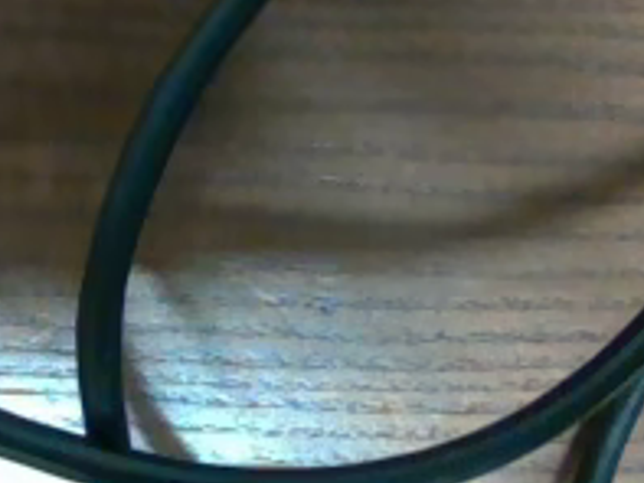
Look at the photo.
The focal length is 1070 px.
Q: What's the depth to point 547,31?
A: 12.9cm
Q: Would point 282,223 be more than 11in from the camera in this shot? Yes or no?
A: No
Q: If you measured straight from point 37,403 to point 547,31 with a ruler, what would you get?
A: 7.4cm
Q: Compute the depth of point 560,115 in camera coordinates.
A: 13.2cm
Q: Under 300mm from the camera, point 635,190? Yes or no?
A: Yes
